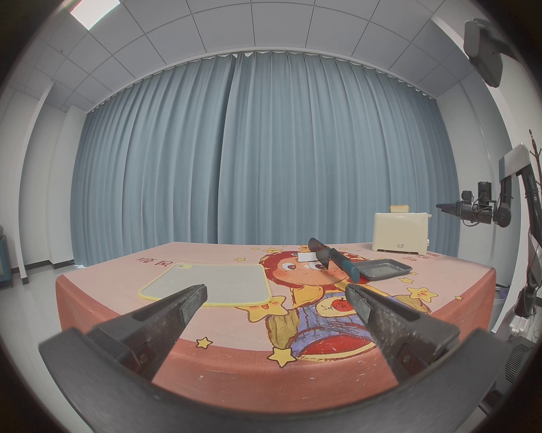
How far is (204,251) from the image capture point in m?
0.554

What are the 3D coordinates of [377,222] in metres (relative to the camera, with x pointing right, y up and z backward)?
(0.430, -0.028, -0.515)

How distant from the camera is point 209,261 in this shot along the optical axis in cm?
43.1

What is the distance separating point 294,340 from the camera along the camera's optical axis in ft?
0.469

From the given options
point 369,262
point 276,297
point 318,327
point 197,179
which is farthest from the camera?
point 197,179

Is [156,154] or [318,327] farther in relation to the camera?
[156,154]

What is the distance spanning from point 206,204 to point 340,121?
1447mm

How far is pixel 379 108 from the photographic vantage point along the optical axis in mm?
1165

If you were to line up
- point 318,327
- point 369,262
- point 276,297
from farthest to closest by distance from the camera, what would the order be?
point 369,262
point 276,297
point 318,327

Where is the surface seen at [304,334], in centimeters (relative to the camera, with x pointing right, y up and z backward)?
(4.3, -15.0, -15.2)

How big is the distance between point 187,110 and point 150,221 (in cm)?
118.4

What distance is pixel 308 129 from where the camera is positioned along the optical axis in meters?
1.196

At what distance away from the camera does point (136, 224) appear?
1197mm

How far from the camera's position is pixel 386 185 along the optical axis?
1.194 m

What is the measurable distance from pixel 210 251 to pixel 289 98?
1473mm

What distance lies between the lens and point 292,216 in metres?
1.185

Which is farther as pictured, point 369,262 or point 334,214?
point 334,214

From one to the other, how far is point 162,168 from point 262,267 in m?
1.427

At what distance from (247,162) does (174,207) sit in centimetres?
77.3

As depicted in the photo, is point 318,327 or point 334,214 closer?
point 318,327

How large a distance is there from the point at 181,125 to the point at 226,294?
1.592 meters

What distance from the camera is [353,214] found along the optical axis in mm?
1214

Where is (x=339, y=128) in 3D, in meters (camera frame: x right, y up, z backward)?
(0.642, 0.822, -1.180)
